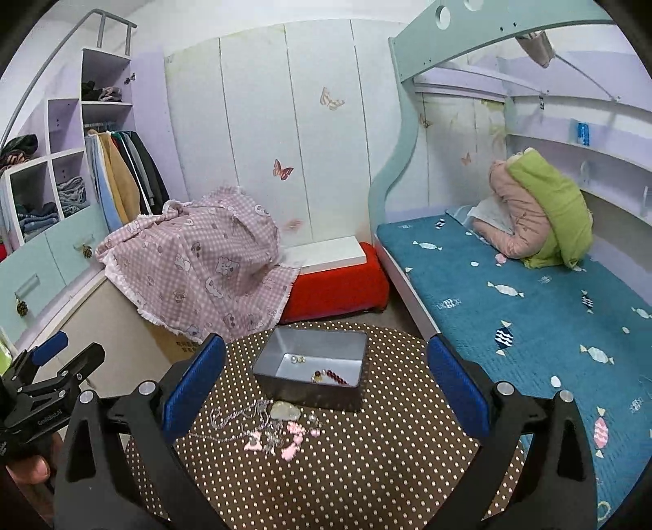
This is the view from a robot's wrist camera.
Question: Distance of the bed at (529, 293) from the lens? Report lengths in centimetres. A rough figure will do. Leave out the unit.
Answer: 78

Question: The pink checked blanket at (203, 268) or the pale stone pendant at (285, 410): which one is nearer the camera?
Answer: pale stone pendant

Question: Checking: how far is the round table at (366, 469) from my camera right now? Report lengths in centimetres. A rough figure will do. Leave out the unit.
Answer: 22

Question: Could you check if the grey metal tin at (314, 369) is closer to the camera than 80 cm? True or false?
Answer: True

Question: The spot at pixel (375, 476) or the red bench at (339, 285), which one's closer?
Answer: spot at pixel (375, 476)

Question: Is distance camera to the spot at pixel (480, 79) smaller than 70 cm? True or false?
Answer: False

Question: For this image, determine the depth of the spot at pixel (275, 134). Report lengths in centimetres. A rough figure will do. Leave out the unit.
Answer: 130

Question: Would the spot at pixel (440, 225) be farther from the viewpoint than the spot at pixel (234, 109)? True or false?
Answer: True

